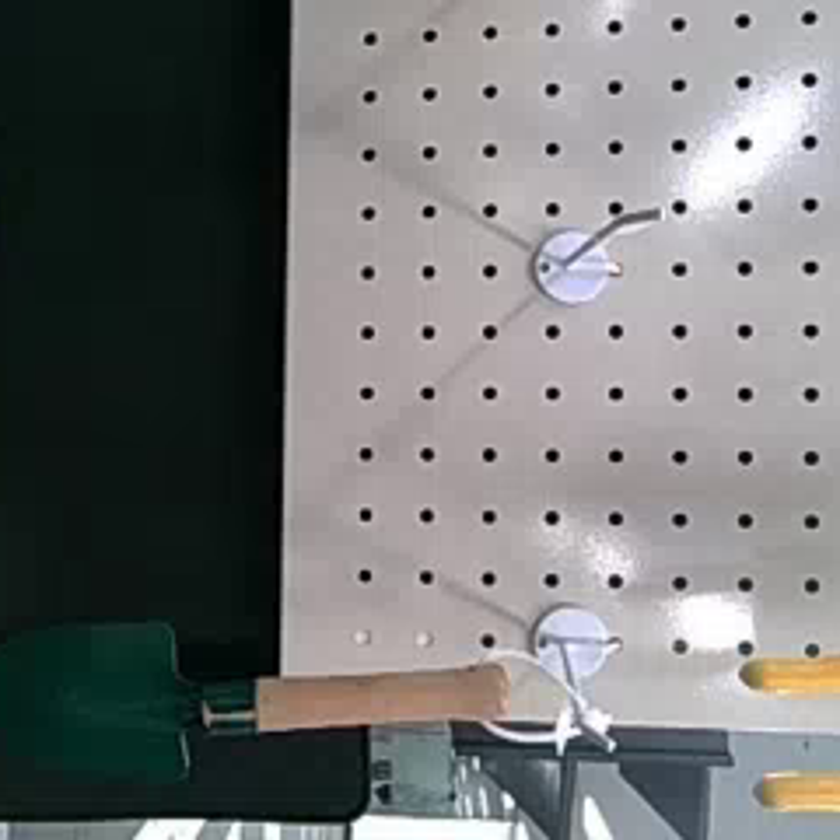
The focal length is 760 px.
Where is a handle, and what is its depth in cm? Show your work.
Pixel: (435, 694)
Endpoints: (256, 705), (507, 691)
Span in the image = √((507 − 256)² + (705 − 691)²) = 251 px
Real span ≈ 8.8 cm
Distance from the camera = focal length × real span / span in the image = 760 × 8.8 / 251 = 26.6 cm
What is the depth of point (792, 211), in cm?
34.4
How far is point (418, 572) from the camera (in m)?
0.36
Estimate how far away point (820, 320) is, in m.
0.34
